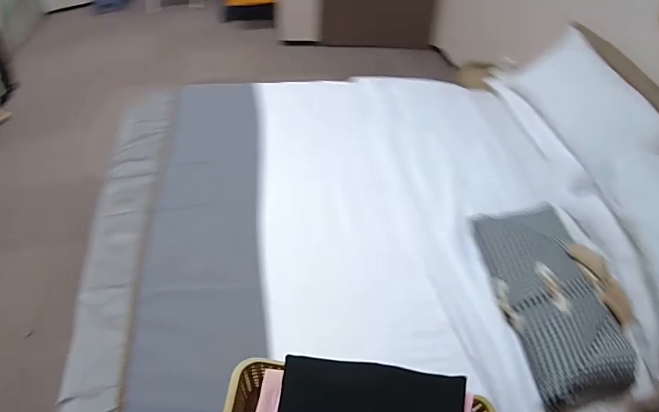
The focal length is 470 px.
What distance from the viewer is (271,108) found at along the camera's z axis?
1.767 m

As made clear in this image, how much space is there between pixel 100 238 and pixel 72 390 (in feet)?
1.649

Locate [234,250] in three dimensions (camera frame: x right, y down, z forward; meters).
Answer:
(-0.250, 0.116, 1.218)

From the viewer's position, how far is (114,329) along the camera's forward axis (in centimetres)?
100.1

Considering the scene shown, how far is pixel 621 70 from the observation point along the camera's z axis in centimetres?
169.9

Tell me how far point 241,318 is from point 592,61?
1900 millimetres

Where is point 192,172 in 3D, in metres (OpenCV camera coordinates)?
(-0.419, -0.110, 1.423)

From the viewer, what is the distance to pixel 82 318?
1.014 metres

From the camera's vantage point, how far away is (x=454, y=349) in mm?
1051

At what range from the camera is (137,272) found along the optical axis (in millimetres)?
1136

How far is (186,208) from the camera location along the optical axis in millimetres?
1306

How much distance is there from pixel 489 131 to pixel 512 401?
3.830 feet

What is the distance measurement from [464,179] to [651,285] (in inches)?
27.94

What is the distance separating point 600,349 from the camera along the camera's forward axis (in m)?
0.967

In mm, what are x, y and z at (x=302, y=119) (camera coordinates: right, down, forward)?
(-95, -325, 1746)

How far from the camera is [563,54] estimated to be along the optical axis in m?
2.050

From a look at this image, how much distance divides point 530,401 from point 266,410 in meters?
0.747
